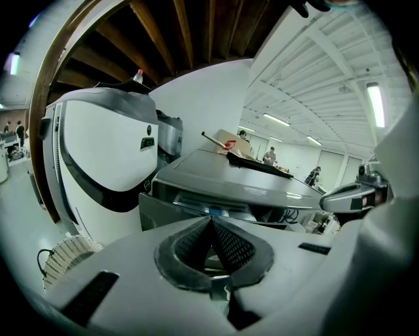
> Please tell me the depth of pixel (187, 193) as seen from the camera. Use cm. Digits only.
14.4
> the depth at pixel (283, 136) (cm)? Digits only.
406.8
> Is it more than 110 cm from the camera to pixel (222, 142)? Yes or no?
yes
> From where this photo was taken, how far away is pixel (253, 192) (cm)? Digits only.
17.2
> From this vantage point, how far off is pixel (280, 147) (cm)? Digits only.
460.0
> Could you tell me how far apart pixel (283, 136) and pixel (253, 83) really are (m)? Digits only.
3.527
